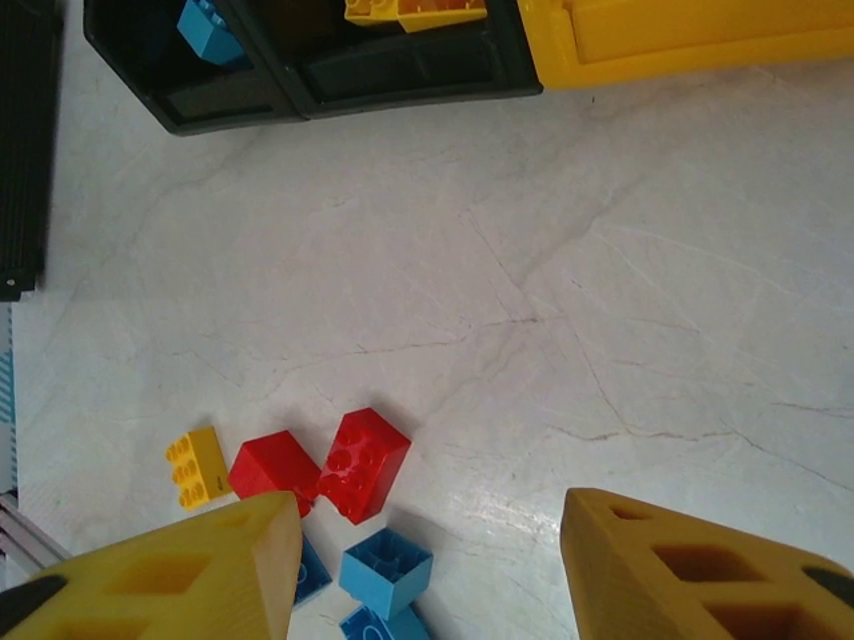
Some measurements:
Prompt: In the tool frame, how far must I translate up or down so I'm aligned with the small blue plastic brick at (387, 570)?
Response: down 14.1 cm

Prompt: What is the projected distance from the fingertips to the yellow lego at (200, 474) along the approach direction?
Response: 19.4 cm

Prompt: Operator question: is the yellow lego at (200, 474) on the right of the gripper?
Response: no

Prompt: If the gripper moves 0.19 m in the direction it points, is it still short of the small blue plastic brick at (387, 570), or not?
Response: no

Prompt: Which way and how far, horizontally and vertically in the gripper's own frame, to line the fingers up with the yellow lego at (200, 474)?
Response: left 14.7 cm, down 16.8 cm

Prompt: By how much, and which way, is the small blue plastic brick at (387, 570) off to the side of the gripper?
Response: left 1.8 cm

